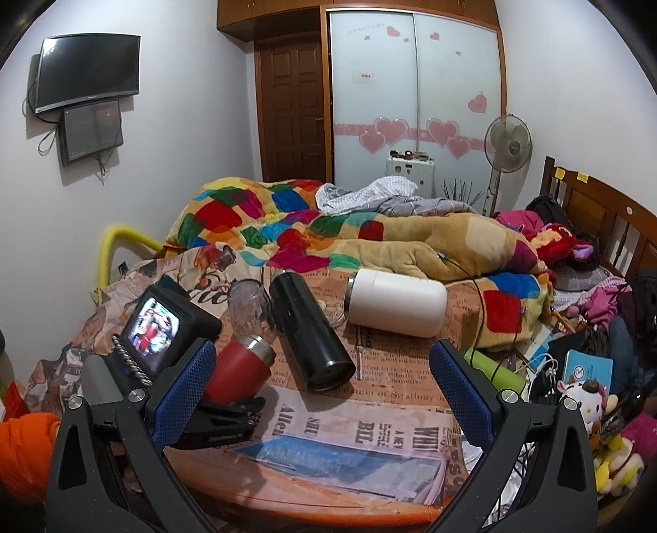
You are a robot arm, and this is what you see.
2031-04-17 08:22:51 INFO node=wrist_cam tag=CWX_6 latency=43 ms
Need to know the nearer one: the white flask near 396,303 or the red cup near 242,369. The red cup is closer to the camera.
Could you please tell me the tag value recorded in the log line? The tag is CWX_6.
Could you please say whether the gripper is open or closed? It is open.
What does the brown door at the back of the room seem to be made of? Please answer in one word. Wood
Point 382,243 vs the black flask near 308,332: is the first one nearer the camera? no
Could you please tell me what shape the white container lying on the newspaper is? It is roughly cylindrical.
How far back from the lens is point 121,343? I'd say 5.6 inches.
